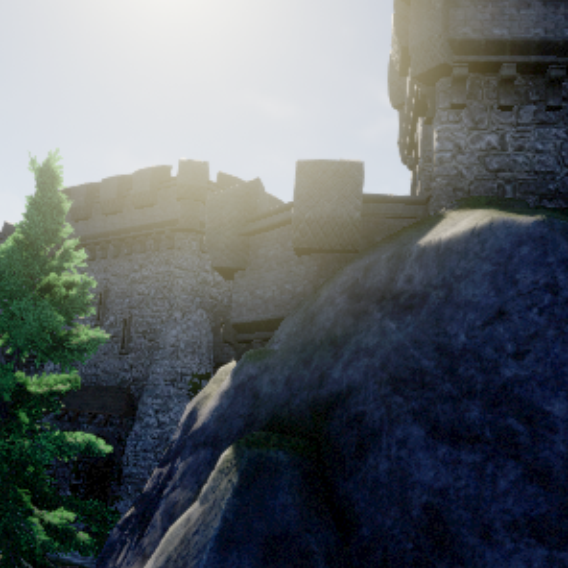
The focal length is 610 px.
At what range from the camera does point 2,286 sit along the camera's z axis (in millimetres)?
13226

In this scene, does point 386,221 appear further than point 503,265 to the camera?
Yes

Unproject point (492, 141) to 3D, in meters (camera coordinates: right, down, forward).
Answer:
(4.47, -3.01, 13.09)

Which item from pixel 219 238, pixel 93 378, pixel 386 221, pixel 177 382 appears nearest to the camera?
pixel 386 221

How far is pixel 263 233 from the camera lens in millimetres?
14550

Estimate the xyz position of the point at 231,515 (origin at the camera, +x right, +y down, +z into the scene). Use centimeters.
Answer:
(-67, 304, 786)

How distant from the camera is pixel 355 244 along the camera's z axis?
12.4 meters

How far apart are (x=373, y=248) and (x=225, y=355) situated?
1784cm

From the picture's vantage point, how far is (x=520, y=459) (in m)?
7.49

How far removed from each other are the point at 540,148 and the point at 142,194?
21372 mm

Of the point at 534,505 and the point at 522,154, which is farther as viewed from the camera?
the point at 522,154

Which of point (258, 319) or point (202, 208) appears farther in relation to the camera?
point (202, 208)

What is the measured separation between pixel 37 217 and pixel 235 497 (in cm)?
867

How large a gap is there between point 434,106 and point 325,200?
3.66 metres

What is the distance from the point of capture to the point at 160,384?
27767 mm

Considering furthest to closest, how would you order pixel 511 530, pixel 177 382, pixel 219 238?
pixel 177 382, pixel 219 238, pixel 511 530

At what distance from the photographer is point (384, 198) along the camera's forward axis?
12884 millimetres

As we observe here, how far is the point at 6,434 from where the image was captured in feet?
39.6

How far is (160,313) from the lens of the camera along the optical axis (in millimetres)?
29496

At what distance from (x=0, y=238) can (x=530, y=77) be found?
3798 cm

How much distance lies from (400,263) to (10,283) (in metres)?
8.01

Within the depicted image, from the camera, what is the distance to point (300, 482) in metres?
8.22

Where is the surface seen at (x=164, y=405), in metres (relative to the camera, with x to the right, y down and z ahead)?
(-5.23, 5.48, 27.27)
